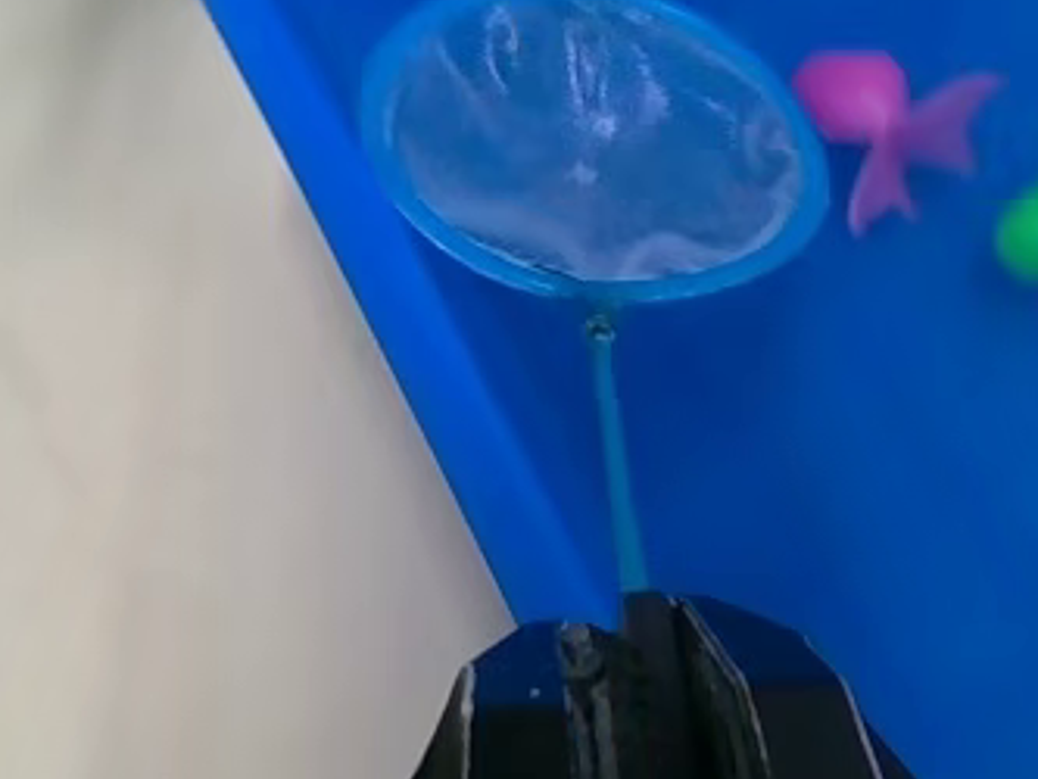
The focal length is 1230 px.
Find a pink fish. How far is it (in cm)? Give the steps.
Position in the image: (849, 88)
Edges: (848, 142), (1001, 81)
Span in pixels = √((1001 − 848)² + (142 − 81)²) = 165 px
Actual span ≈ 2.9 cm
Distance from the camera = focal length × actual span / span in pixels = 1230 × 2.9 / 165 = 21.6 cm
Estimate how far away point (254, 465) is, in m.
0.26
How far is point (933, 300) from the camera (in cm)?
20.4
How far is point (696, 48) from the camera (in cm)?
19.4
